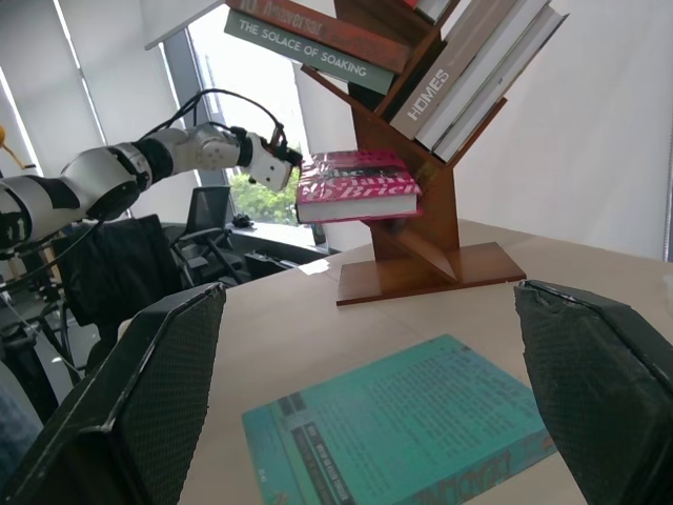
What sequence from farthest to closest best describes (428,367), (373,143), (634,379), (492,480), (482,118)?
(373,143), (482,118), (428,367), (492,480), (634,379)

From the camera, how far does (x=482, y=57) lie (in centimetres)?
51.7

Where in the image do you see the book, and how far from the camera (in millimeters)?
(358, 188), 526 millimeters

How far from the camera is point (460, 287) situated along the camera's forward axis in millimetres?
603

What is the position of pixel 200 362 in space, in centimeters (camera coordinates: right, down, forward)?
(-2.6, 2.2, 8.4)

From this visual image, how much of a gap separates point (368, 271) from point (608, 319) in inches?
25.75

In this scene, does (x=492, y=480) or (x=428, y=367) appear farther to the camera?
(x=428, y=367)

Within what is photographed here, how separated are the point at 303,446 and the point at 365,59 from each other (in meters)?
0.449

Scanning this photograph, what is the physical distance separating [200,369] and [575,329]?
72 millimetres

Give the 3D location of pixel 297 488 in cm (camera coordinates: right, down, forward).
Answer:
(-2.4, 17.1, 30.4)

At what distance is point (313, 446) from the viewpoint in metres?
0.342

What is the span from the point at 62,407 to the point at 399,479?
283 mm

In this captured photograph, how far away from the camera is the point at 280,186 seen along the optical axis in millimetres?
634

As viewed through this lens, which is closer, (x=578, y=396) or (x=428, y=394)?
(x=578, y=396)

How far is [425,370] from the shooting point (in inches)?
15.93

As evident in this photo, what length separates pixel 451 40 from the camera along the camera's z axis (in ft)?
1.691

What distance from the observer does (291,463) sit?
329 millimetres

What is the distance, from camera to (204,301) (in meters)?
0.090
